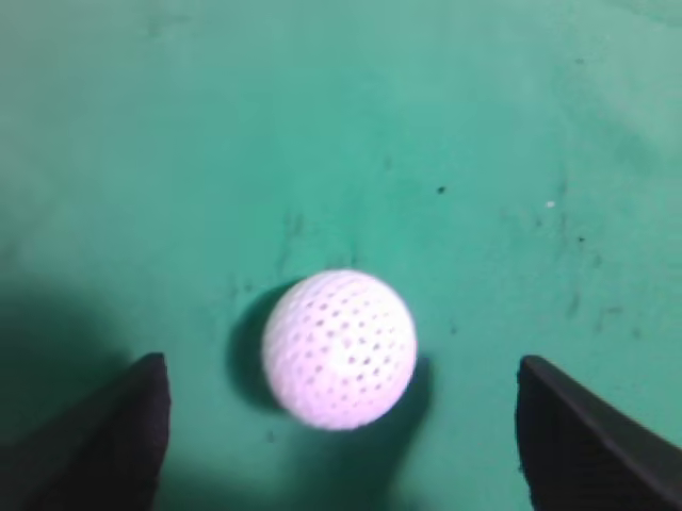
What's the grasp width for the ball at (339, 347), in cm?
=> It's about 4.2 cm across.
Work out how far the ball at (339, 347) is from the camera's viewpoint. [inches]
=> It's 5.1 in away.
